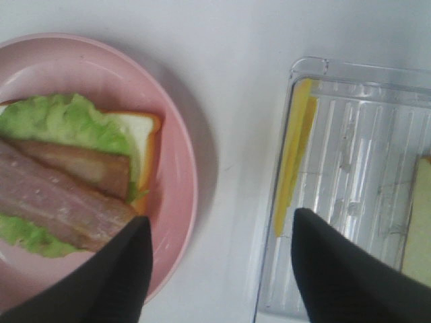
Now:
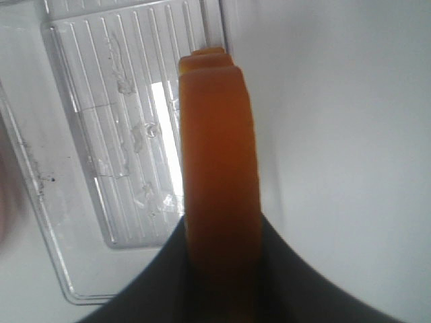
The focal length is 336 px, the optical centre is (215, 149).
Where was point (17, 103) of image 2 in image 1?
[238, 149]
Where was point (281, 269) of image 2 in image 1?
on the gripper
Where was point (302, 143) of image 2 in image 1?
out of view
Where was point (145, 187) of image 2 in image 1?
hidden
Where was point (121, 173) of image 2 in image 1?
hidden
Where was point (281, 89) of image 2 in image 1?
out of view
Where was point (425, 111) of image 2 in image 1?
out of view
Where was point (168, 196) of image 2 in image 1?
hidden
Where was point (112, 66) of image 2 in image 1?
[340, 143]
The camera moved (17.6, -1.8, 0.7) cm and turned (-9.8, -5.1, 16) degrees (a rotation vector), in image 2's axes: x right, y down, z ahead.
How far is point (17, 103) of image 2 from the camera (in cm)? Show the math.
In image 1: (238, 149)
Lens distortion: small
Corrected for the turn = (238, 149) rotated by (9.8, 5.1, -16) degrees = (260, 81)
Disparity in x = 260 - 17 = 243 px
Pixels from centre = 260 - 215 = 45 px
Depth = (focal length × move right - pixels from centre × move ahead) / disparity = (336 × 17.6 - 45 × 0.7) / 243 = (5913.6 - 31.5) / 243 = 5882.1 / 243 = 24.2 cm
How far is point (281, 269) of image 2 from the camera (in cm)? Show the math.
In image 1: it moves with the camera, so can't triangulate
Depth ≈ 8.0 cm
